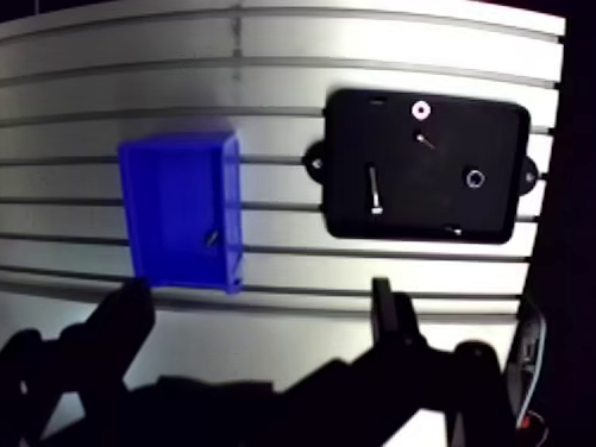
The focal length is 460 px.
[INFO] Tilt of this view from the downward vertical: 22°
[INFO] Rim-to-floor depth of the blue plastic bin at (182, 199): 7.0 cm
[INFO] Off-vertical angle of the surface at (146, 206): 1°
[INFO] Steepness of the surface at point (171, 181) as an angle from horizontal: 1°
